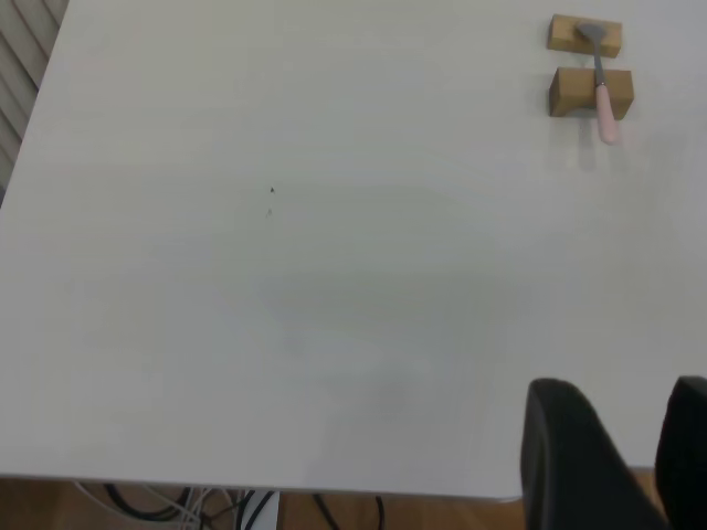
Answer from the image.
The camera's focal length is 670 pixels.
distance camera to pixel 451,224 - 54.0 centimeters.
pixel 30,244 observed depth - 53.9 centimeters.
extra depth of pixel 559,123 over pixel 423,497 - 12.7 centimeters.
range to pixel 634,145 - 57.0 centimeters.
